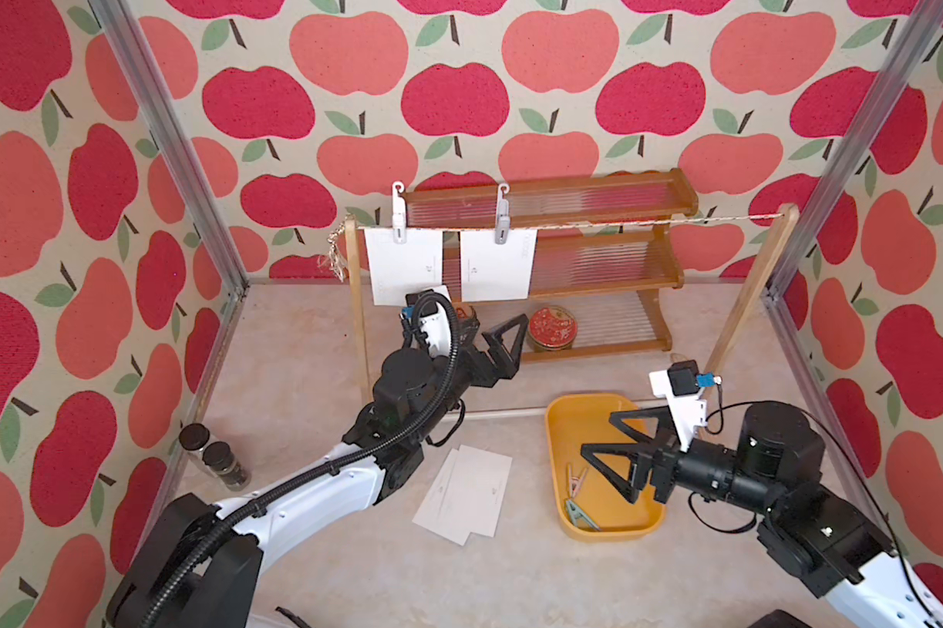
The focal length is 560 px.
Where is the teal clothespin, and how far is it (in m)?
(574, 513), 0.887 m
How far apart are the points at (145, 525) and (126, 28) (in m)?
0.780
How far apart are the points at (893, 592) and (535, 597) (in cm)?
46.7
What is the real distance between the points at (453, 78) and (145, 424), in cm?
75.1
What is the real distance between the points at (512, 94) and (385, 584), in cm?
81.8
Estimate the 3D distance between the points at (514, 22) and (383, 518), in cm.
81.4
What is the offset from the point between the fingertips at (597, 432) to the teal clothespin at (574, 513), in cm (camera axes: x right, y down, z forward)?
0.7, 16.3, 20.2
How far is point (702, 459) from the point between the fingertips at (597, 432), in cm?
12.6
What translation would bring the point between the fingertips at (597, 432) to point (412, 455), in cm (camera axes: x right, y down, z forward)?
-22.0, 1.9, -4.1
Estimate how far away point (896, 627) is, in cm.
47.1
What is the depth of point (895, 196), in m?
0.918
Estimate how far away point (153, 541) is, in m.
0.455
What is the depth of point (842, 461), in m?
0.990
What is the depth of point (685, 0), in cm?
85.9
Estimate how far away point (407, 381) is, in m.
0.609
